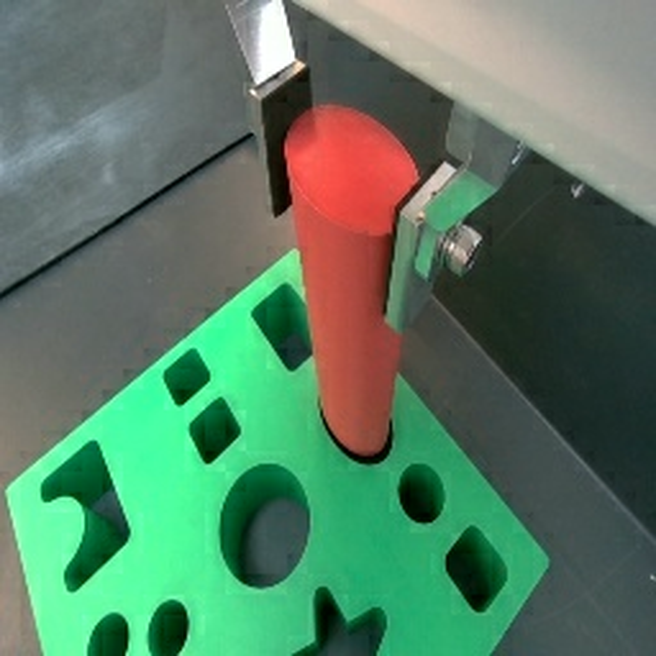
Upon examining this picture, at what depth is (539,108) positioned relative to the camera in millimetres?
66

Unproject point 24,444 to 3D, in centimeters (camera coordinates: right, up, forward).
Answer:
(-23.7, -7.0, 31.6)

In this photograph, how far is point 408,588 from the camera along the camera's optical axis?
0.21 m

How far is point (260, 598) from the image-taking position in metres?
0.21

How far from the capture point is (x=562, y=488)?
0.904ft

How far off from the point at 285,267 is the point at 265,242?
88 mm

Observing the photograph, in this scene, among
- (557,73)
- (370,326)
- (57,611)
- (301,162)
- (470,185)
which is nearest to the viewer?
(557,73)

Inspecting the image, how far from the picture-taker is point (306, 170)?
0.13 m

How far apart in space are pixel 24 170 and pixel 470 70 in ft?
1.49

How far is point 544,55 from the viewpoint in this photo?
62 mm

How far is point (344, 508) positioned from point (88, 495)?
7.40 inches

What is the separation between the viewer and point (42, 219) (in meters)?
0.39

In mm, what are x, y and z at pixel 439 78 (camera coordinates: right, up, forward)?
(23, 36, 76)

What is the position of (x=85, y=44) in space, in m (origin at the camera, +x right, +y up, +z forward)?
(-0.239, 0.217, 0.404)

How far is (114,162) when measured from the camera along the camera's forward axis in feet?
1.36

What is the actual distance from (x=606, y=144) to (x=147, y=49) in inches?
18.63

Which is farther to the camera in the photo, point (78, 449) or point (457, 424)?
point (457, 424)

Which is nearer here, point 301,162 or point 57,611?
point 301,162

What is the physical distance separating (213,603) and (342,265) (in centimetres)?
16.5

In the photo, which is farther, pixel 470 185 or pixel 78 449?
pixel 78 449

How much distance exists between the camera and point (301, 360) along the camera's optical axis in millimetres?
334

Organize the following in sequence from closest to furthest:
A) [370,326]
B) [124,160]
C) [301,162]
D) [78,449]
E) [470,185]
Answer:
1. [470,185]
2. [301,162]
3. [370,326]
4. [78,449]
5. [124,160]

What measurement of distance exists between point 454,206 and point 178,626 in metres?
0.23
